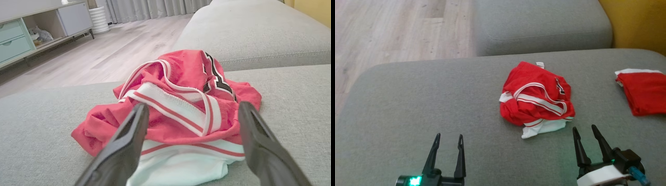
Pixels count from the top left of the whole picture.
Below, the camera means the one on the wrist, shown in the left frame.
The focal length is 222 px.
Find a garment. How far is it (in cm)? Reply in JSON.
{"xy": [181, 109], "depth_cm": 20.4}
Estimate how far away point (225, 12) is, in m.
1.054
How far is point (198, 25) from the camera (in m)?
0.935
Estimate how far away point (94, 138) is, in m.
0.240
